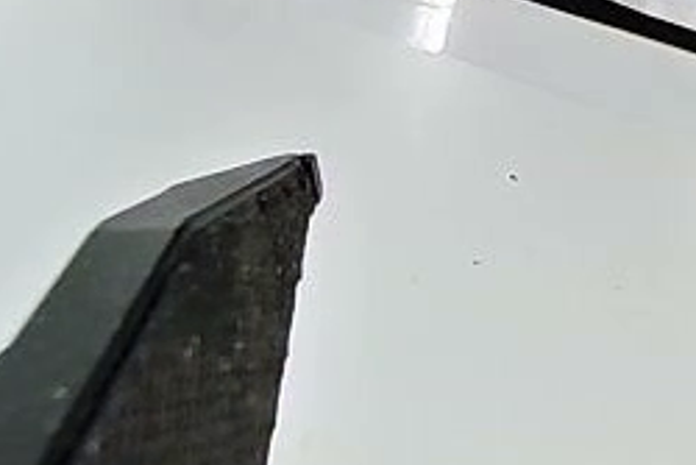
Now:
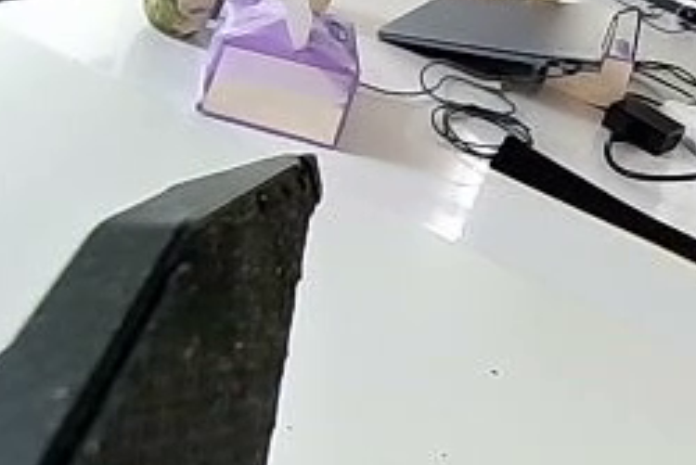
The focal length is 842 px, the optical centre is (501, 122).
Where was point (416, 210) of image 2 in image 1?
[392, 28]
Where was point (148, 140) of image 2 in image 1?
out of view
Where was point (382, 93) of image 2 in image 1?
out of view
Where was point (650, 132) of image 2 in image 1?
out of view
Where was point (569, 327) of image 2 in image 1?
[579, 126]
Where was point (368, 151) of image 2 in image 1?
out of view
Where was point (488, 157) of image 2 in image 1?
out of view
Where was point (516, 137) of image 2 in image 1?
out of view
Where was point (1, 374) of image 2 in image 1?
on the gripper
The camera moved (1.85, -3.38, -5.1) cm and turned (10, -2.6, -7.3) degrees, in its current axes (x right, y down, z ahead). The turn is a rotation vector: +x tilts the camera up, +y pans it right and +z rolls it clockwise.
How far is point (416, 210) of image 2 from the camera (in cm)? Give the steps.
Match in image 1: (392, 28)
Lens distortion: small
Without the rotation = (392, 28) rotated by (-10, 2.6, 7.3) degrees = (434, 165)
Shift in y = 165 - 210 = -45 px
Pixels from centre = 165 - 122 = 43 px
Depth = (focal length * move down - pixels from centre * move ahead) / shift = (842 * (-3.38) - 43 * (-5.1)) / (-45) = (-2845.96 - (-219.3)) / (-45) = -2626.66 / (-45) = 58.4 cm
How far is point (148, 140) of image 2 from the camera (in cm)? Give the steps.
Match in image 1: out of view, so can't triangulate
Depth by eye ~ 51.0 cm
